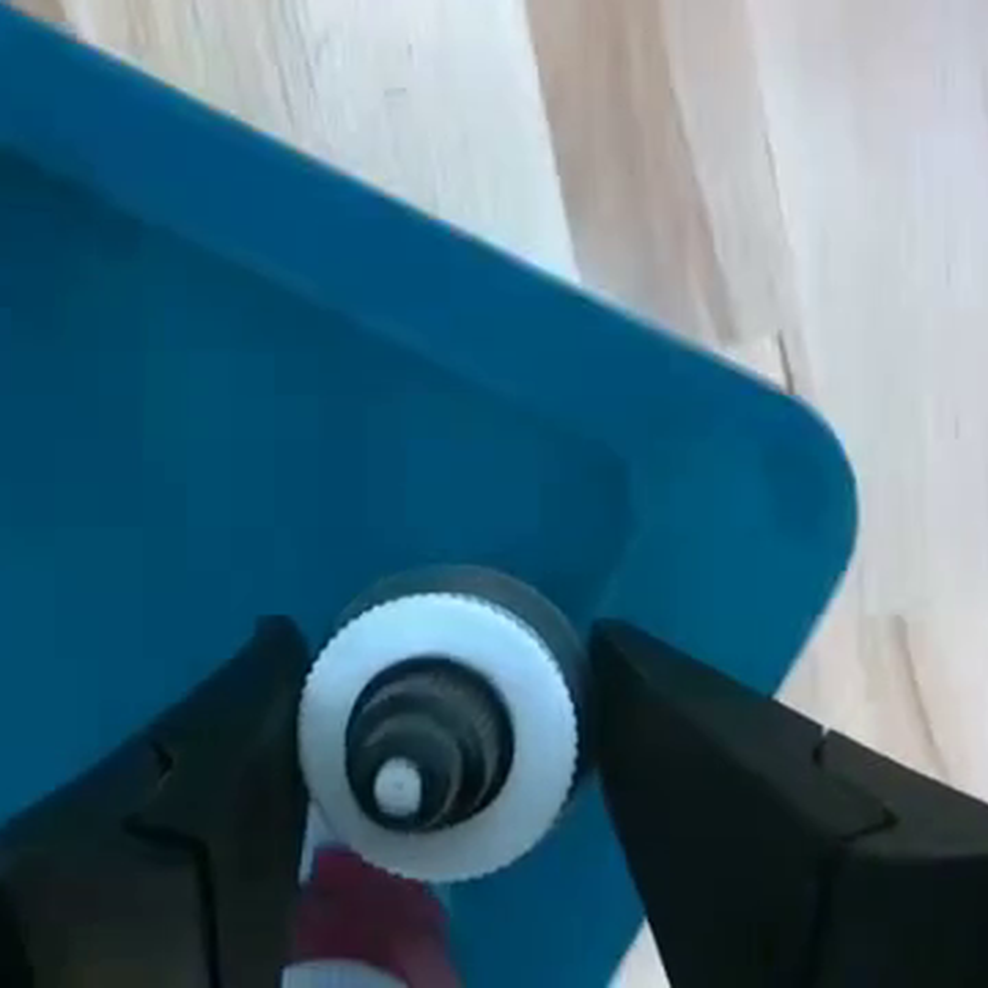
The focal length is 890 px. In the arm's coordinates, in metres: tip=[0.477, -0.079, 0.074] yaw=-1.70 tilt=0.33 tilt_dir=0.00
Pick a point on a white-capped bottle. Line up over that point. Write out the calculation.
White-capped bottle: at (440, 725)
Going straight down, the gripper lands at: (452, 651)
Gap right in the picture ≈ -0.003 m
Gap up in the picture ≈ -0.002 m
Picture right, in the arm's axes = (cos(yaw), sin(yaw)) = (cos(-1.70), sin(-1.70)) = (-0.129, -0.992)
Picture up, in the arm's axes = (-sin(yaw), cos(yaw)) = (0.992, -0.129)
Move = gap right · picture right + gap up · picture up = -0.003 · (-0.129, -0.992) + (-0.002) · (0.992, -0.129) = (-0.002, 0.003) m
Target = tip + move = (0.477, -0.079) + (-0.002, 0.003) = (0.475, -0.076) m
Distance to move = √((-0.002)² + 0.003²) = 0.004 m
Lined up to begin with (within 0.02 m)? 0.004 < 0.02, so yes
